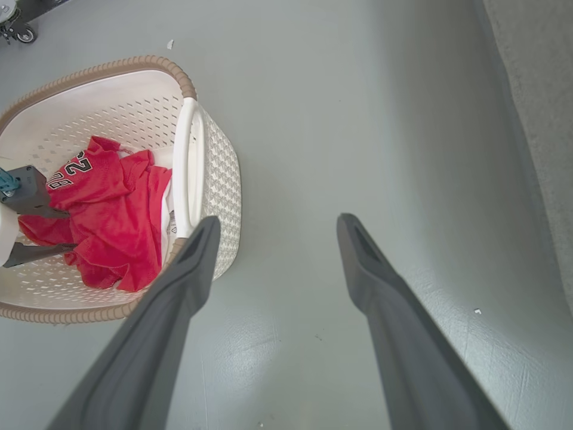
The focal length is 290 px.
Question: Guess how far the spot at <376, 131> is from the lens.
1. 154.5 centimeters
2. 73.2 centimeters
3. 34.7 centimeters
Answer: 3.

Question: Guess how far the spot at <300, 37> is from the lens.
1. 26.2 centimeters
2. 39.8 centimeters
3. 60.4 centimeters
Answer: 2.

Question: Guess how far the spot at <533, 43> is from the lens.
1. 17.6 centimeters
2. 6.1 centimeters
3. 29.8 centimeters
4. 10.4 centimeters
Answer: 1.

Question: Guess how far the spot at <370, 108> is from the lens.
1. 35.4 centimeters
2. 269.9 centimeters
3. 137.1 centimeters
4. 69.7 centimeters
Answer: 1.

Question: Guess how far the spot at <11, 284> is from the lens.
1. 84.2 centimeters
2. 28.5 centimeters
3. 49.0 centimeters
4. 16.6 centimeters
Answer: 2.

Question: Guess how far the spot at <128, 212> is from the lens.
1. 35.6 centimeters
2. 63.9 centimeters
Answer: 1.

